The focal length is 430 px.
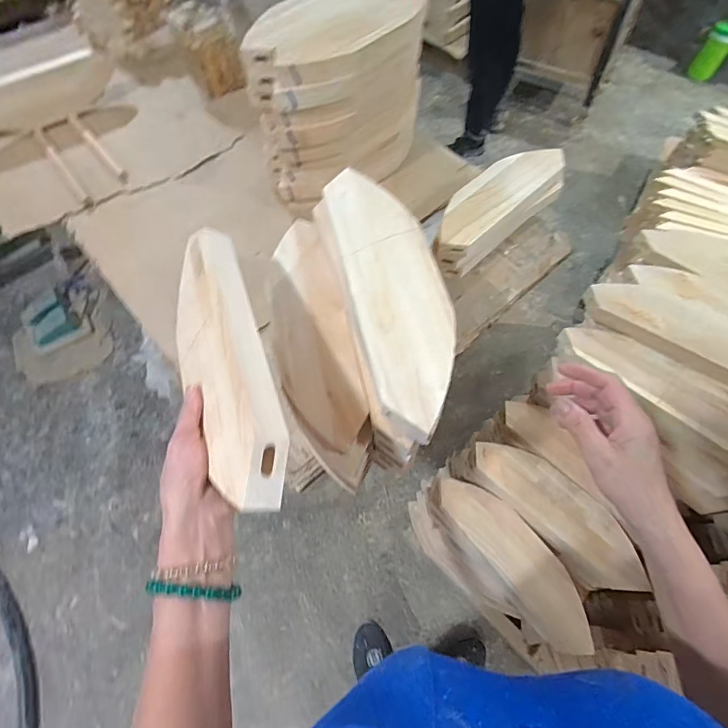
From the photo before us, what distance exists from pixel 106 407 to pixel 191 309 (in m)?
1.161

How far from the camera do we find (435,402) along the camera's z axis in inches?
14.98

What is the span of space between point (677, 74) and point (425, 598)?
8.258 ft

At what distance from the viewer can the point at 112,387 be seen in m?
1.419

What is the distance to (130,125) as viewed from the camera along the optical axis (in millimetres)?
957

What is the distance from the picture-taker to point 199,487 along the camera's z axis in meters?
0.336

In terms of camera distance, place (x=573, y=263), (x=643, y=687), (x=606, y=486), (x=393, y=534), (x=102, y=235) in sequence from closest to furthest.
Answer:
(x=643, y=687) < (x=606, y=486) < (x=102, y=235) < (x=393, y=534) < (x=573, y=263)

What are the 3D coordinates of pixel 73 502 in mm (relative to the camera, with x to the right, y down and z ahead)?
(-847, 402, 1252)

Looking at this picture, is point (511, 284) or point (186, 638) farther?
point (511, 284)

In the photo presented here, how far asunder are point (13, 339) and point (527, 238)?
1.696 meters

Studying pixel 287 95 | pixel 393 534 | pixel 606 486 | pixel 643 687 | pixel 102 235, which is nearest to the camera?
pixel 643 687

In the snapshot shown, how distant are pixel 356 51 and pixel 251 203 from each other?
1.152 feet

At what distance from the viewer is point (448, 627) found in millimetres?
1105

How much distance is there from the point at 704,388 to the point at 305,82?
76.4cm

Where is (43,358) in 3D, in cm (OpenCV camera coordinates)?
(-107.7, -1.9, 144.7)

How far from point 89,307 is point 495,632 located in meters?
1.632

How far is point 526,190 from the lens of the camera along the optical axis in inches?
29.15

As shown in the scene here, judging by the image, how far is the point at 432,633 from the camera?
1.099 meters

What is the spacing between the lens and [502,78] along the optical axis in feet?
5.378

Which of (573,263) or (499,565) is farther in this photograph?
(573,263)

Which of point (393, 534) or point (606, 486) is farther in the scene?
point (393, 534)

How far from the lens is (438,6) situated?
1.848 meters

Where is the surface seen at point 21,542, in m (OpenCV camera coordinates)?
(-0.945, 0.493, 1.188)
